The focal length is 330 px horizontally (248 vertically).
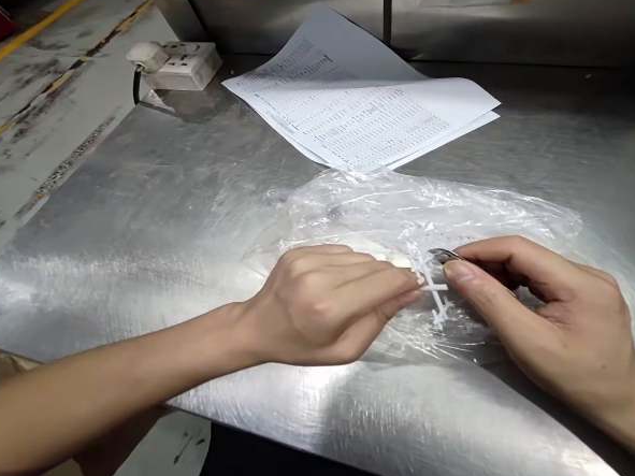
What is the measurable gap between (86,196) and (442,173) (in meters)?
0.403

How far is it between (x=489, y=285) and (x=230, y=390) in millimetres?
217

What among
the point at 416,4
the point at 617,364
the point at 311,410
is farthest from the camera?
the point at 416,4

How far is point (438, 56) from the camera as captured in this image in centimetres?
38.7

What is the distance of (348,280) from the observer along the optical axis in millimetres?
205

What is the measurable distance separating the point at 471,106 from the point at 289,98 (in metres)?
0.216

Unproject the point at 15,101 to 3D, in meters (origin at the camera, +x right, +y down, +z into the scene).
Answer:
(-1.702, -1.021, 1.740)

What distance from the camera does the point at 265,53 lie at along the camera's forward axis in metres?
0.436

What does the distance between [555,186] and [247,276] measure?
312 millimetres

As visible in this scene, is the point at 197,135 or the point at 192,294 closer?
the point at 192,294

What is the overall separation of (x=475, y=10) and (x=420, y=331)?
426 mm

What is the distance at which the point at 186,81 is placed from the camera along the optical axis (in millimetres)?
413

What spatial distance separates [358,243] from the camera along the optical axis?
0.310 metres

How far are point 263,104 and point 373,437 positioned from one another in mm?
433

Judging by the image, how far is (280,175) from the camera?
0.356 meters

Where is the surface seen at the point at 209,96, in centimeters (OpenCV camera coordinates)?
(-15.0, -25.9, 42.7)

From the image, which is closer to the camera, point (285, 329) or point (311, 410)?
point (285, 329)

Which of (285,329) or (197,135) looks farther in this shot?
(197,135)

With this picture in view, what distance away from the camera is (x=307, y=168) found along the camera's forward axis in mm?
355

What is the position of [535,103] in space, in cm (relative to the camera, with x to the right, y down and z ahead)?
(24.8, -20.3, 35.1)

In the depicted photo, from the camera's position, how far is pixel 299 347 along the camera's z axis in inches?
8.70

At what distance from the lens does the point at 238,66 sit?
439 millimetres

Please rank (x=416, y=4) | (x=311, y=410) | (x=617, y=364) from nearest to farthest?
(x=617, y=364), (x=311, y=410), (x=416, y=4)
